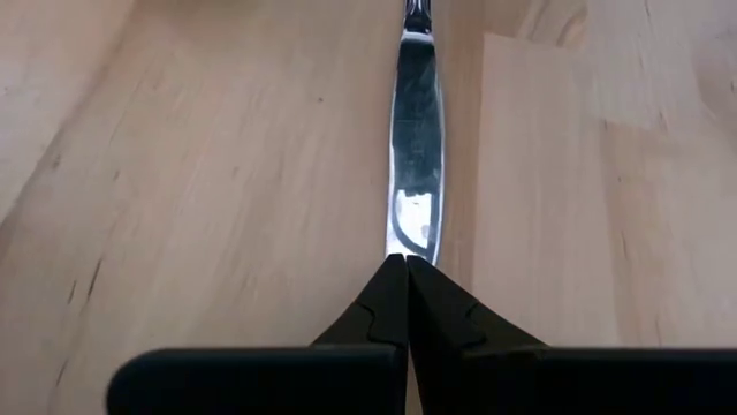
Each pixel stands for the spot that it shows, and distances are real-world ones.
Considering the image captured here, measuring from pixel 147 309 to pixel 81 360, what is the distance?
1.5cm

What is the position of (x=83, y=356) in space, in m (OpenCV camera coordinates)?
(-0.058, 0.029, 0.074)

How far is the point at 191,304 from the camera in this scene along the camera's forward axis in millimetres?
78

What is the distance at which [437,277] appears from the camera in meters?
0.087

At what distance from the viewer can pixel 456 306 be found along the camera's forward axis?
7.3 centimetres

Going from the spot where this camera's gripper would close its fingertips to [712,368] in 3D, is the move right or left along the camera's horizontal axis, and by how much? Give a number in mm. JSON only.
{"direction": "right", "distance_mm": 22}

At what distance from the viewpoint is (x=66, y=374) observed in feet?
0.240

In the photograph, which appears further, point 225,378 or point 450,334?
point 450,334

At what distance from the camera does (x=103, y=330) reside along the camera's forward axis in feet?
0.250

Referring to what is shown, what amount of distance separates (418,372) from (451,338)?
0.030 meters

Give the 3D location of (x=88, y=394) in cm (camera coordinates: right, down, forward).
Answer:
(-5.6, 3.6, 7.3)

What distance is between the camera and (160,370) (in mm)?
35

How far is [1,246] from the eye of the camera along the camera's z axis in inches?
3.21

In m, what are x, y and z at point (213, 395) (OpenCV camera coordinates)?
(-0.015, 0.018, 0.036)

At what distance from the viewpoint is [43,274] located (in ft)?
0.256

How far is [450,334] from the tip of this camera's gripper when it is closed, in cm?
4.7

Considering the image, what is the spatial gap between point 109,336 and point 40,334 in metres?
0.014

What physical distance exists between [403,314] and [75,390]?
2.61 inches

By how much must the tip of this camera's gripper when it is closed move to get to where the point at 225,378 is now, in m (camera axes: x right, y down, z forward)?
(-0.024, -0.003, -0.075)

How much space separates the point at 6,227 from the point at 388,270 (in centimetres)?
8.7

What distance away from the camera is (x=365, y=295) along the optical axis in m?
0.079

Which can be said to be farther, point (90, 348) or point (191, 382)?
point (90, 348)

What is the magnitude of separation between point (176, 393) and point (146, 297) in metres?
0.052
